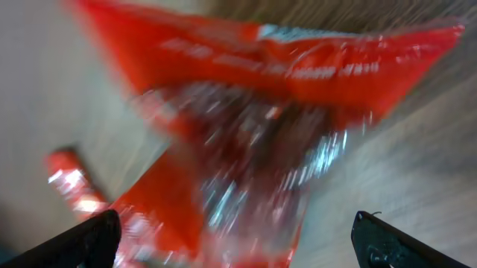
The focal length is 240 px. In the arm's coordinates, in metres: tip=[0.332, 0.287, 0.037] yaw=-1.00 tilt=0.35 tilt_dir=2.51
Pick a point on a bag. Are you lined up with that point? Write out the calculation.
Bag: pixel (246, 134)
Spot straight below the gripper: (260, 164)
Offset right in the picture: about -0.008 m
Offset up in the picture: about 0.017 m
Picture right, in the arm's axes = (cos(yaw), sin(yaw)) = (cos(-1.00), sin(-1.00)) = (0.540, -0.841)
Picture up, in the arm's axes = (-sin(yaw), cos(yaw)) = (0.841, 0.540)
Move = offset right * picture right + offset up * picture up = -0.008 * (0.540, -0.841) + 0.017 * (0.841, 0.540) = (0.010, 0.016) m
New position = tip + move = (0.332, 0.287) + (0.010, 0.016) = (0.342, 0.303) m
Distance to move = sqrt(0.010^2 + 0.016^2) = 0.019 m
Lined up (within 0.02 m)? 0.019 < 0.02, so yes
